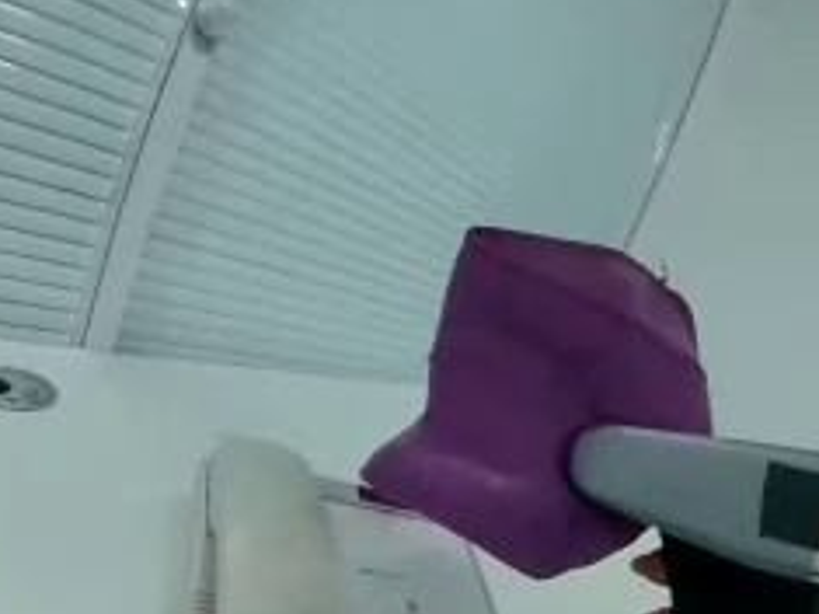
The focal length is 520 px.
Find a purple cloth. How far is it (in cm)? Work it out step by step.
Pixel: (559, 336)
Endpoints: (492, 551), (622, 253)
Size in pixels = sqrt((622 - 492)**2 + (551 - 253)**2) = 325 px
True size ~ 10.8 cm
Depth = focal length * true size / size in pixels = 520 * 10.8 / 325 = 17.3 cm
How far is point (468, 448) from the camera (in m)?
0.17
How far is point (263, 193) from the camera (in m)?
0.55
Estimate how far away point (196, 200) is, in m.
0.51
